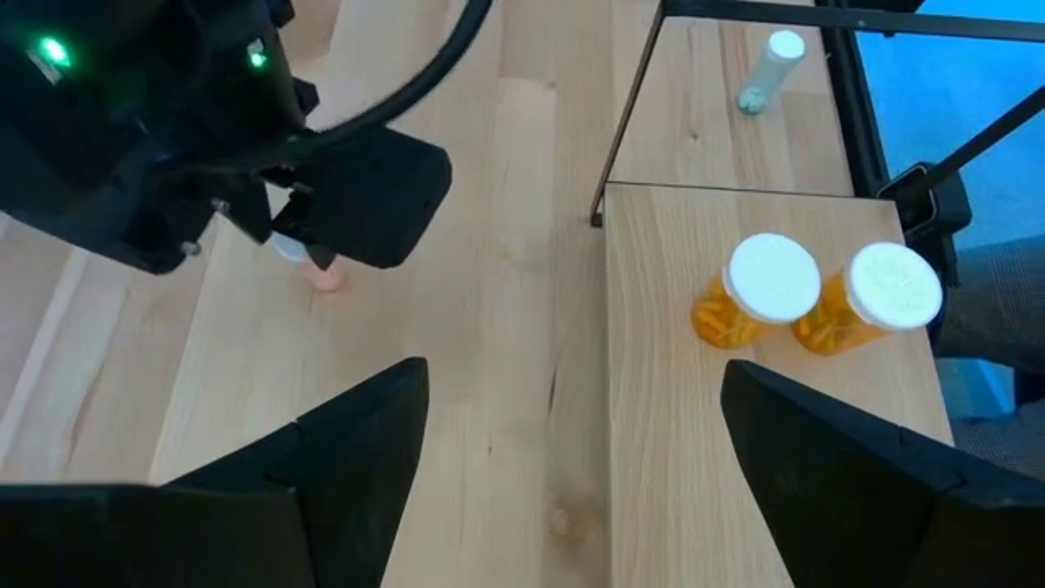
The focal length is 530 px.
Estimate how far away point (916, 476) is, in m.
0.061
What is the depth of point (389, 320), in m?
0.354
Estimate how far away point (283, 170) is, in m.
0.224
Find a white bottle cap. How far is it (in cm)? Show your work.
Pixel: (771, 275)
Opposite edges: (739, 245), (806, 312)
Span in the image = √((806 - 739)² + (312 - 245)²) = 95 px
Real span ≈ 4.4 cm
Distance from the camera = focal length · real span / span in the image = 530 · 4.4 / 95 = 24.5 cm
